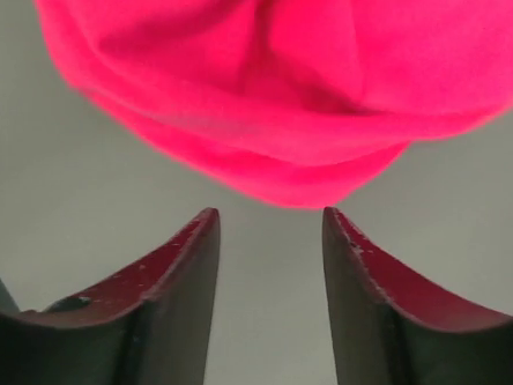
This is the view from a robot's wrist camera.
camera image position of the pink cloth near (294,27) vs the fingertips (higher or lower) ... Higher.
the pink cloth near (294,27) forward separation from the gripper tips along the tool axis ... 117 mm.
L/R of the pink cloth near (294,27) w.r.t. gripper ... Right.
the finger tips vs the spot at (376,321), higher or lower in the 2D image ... Higher.
